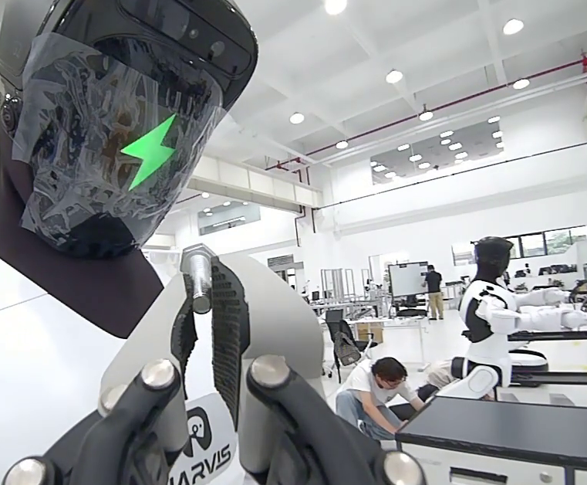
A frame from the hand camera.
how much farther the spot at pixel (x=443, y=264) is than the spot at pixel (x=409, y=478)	21.7 ft.
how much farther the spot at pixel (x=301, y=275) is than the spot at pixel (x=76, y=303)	22.8 ft.
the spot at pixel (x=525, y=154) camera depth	20.9 ft.
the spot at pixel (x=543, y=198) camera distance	20.2 ft.
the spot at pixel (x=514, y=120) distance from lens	21.3 ft.
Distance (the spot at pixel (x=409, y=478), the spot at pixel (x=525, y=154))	24.2 ft.
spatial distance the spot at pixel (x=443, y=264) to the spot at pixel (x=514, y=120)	8.3 ft.
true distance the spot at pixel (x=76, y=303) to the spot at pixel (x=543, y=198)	23.5 ft.
